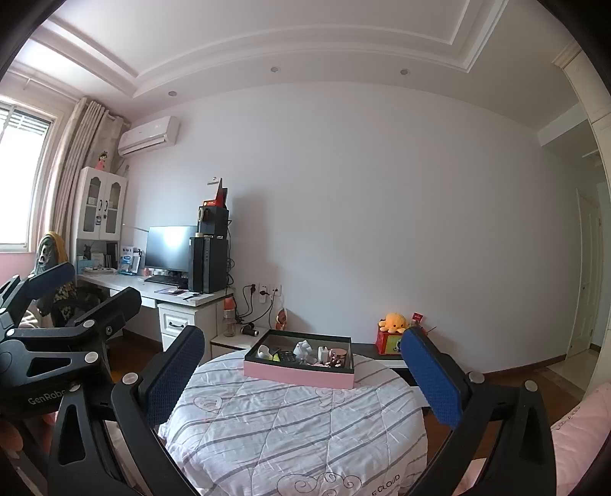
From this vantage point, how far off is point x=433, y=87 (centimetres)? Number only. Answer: 142.4
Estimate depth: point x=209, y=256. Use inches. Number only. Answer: 56.5
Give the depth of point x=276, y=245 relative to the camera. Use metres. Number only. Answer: 1.711
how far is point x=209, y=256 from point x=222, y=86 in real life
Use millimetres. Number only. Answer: 1671
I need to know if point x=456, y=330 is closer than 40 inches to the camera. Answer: no
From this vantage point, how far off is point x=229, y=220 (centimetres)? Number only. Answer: 169.8
